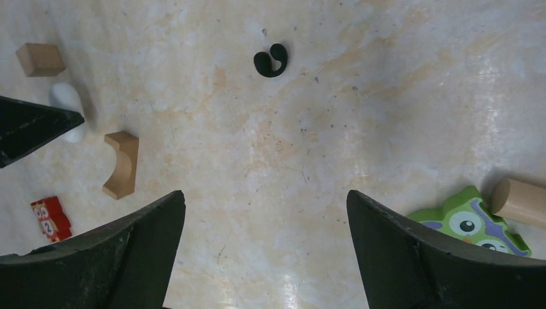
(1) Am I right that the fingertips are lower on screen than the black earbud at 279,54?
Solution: yes
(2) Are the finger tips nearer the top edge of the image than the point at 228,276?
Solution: yes
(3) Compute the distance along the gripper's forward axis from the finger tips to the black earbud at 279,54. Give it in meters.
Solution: about 0.113 meters
